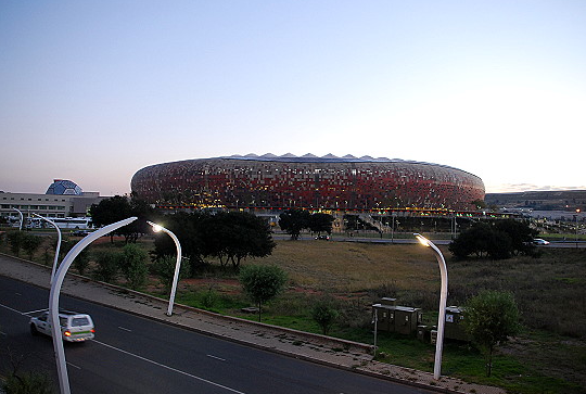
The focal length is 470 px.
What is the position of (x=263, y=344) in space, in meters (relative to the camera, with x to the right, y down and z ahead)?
(-1.16, 5.75, 18.16)

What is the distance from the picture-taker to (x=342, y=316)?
23.3 m

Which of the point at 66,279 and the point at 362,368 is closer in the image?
the point at 362,368

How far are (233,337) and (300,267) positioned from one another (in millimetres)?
27027

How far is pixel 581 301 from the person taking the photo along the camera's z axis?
2564 cm

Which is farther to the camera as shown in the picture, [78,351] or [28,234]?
[28,234]

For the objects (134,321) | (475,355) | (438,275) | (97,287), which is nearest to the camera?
(475,355)

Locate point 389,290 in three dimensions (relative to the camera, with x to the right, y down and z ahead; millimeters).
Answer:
(6401, 6228, 30934)

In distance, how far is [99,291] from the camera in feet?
94.6

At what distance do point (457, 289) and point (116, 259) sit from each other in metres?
22.0

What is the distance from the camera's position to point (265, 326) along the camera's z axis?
816 inches

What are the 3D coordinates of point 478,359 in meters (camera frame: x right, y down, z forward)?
(6.72, 5.92, 16.75)

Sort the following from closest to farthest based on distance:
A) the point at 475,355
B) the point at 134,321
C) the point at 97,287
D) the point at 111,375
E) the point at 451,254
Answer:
the point at 111,375, the point at 475,355, the point at 134,321, the point at 97,287, the point at 451,254

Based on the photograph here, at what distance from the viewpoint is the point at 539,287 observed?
102ft

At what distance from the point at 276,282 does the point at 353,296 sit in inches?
325

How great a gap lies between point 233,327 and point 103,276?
15.3 meters

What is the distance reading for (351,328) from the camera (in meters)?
21.3

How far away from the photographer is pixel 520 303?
2587cm

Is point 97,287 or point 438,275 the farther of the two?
point 438,275

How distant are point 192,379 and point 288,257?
39.3 metres

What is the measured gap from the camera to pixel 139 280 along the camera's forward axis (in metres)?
30.2

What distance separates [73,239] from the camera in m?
59.1

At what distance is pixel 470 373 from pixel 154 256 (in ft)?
106
